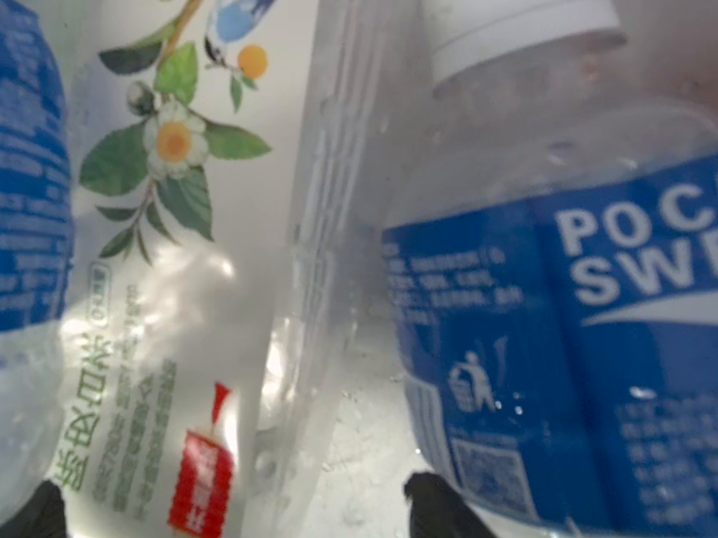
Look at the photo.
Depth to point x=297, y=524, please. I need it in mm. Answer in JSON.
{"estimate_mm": 161}
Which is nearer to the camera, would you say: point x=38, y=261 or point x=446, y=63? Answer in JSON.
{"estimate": "point x=38, y=261"}
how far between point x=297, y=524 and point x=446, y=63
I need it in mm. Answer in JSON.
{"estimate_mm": 124}
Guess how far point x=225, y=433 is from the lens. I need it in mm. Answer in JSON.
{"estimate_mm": 96}
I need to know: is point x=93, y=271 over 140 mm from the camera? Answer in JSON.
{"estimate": false}
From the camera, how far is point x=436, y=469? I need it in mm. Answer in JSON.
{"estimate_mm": 105}
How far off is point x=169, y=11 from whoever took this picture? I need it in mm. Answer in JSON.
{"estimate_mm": 79}
